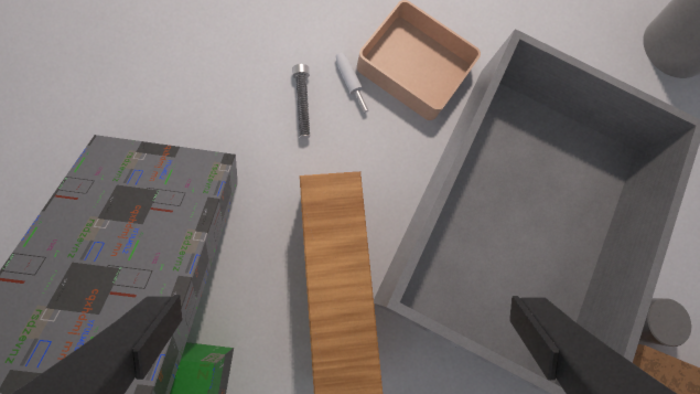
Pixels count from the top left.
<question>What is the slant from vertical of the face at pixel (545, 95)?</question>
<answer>0 degrees.</answer>
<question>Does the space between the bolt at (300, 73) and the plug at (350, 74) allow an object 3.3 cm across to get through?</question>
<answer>Nope.</answer>
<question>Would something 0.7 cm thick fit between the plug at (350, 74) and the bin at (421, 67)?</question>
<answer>Nope.</answer>
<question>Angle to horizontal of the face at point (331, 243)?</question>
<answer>0 degrees.</answer>
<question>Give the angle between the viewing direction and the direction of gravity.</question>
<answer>12 degrees.</answer>
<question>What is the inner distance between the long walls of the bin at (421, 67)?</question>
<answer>5.6 cm.</answer>
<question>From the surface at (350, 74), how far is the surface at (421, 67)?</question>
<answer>5.7 cm.</answer>
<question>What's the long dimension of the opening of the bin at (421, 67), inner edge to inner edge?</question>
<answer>6.8 cm.</answer>
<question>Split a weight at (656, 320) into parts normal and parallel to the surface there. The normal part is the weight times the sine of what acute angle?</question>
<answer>90 degrees.</answer>
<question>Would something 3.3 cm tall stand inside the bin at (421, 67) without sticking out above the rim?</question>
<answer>Nope.</answer>
